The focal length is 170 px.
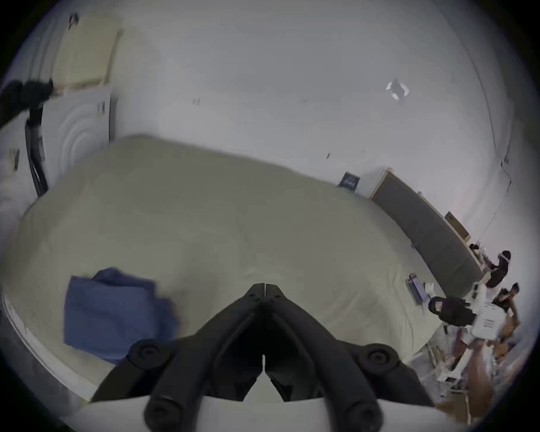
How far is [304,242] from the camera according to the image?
551 mm

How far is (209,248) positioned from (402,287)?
0.801m

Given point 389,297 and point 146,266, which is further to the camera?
point 389,297

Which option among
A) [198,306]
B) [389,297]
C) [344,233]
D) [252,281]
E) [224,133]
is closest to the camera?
[198,306]

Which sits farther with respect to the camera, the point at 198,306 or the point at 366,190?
the point at 366,190

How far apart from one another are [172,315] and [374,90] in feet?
5.046

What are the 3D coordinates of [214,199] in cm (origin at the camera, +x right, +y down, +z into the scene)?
(-18.8, -5.7, 54.5)

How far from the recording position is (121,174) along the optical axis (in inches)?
17.45

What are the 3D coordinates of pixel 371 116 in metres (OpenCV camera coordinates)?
(0.758, -0.741, 0.952)

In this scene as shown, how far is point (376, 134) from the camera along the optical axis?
1050 millimetres

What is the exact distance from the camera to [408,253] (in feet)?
2.565

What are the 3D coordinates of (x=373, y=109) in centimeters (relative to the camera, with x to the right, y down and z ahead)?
(76.6, -78.2, 92.0)

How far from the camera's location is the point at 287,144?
105.9 cm

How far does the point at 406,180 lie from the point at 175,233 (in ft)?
6.511

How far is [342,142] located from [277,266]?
106.7 centimetres

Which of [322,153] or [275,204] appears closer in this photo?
[275,204]

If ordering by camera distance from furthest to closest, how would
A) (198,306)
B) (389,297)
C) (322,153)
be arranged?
1. (322,153)
2. (389,297)
3. (198,306)

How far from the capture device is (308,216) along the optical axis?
0.690m

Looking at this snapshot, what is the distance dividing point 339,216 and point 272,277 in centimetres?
55.9

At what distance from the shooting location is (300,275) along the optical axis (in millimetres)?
435

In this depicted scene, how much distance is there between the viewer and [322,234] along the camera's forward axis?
2.065 feet

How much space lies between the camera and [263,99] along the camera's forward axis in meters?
0.850

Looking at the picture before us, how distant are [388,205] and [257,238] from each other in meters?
1.196
